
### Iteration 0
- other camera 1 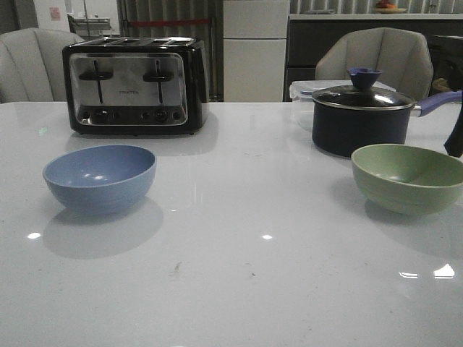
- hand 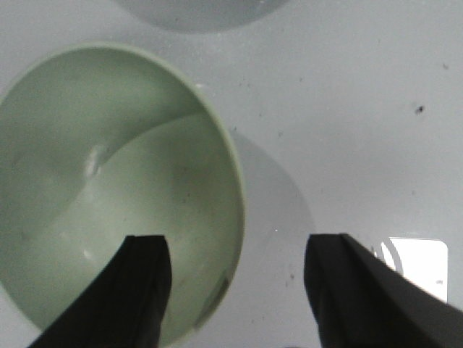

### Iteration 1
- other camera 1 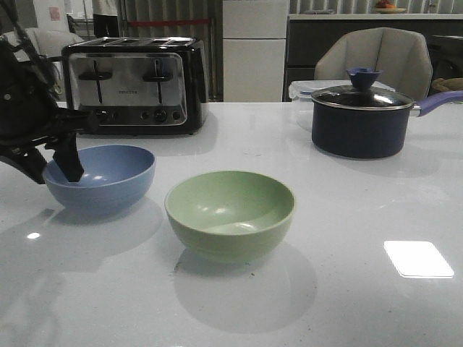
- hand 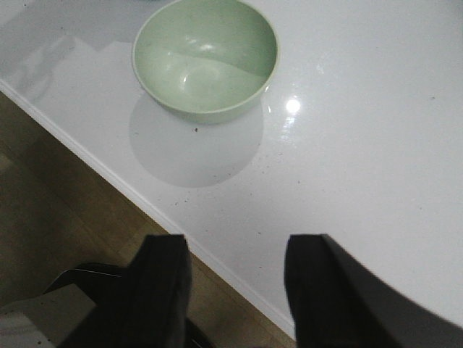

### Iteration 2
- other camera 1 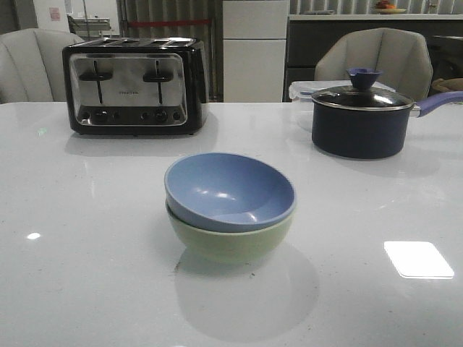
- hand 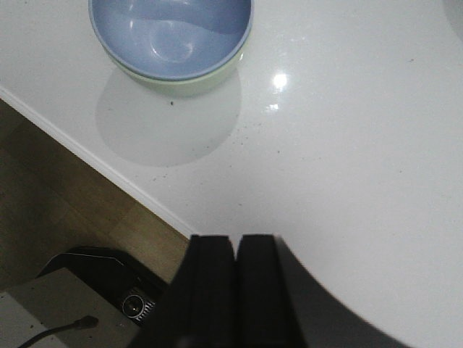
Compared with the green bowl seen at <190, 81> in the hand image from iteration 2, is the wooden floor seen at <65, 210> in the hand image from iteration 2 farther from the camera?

Yes

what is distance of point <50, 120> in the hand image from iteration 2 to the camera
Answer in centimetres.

34.5

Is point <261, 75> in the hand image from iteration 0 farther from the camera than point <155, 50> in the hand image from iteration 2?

No

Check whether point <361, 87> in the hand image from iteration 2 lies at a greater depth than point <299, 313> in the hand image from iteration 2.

Yes

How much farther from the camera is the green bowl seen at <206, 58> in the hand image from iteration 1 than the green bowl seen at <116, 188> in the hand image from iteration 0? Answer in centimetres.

16.5

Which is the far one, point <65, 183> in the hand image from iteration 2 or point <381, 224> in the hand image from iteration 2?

point <65, 183> in the hand image from iteration 2

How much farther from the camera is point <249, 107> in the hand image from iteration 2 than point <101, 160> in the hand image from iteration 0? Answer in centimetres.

12.7

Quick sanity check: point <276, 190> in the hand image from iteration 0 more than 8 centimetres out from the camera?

Yes

